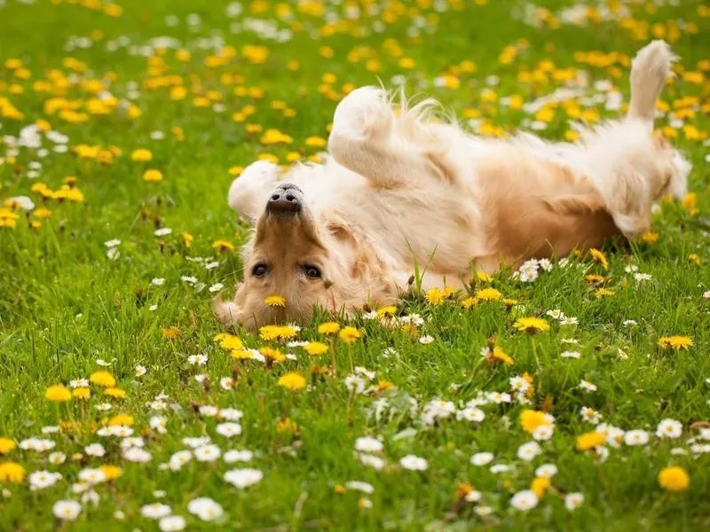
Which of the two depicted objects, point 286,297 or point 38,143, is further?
point 38,143

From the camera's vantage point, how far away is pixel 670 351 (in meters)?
3.78

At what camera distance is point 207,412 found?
3.28 metres

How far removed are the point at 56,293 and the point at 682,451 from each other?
2.88 metres

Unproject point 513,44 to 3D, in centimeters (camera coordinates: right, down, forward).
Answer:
(144, -202, 916)

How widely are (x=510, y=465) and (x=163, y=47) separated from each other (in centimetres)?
684

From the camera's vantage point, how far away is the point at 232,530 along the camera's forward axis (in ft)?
8.91

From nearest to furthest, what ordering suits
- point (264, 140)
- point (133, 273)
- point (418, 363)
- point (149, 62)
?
1. point (418, 363)
2. point (133, 273)
3. point (264, 140)
4. point (149, 62)

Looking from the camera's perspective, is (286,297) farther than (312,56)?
No

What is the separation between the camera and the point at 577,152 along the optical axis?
5527mm

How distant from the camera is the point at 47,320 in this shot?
4.34 m

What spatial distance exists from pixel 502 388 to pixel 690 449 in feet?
2.25

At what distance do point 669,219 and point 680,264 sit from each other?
0.84 metres

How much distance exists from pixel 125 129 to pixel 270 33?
3103 millimetres

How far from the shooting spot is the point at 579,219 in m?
4.97

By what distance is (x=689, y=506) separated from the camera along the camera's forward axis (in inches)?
110

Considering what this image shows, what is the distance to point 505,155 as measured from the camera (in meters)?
5.19

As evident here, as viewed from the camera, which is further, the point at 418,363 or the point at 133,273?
the point at 133,273

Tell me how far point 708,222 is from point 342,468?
125 inches

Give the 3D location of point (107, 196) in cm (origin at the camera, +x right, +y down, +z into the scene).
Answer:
(-143, -40, 581)

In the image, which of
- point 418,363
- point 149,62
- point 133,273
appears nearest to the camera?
point 418,363

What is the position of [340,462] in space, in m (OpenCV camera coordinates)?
(-0.04, 0.59, 3.04)

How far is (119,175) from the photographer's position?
6.12 m
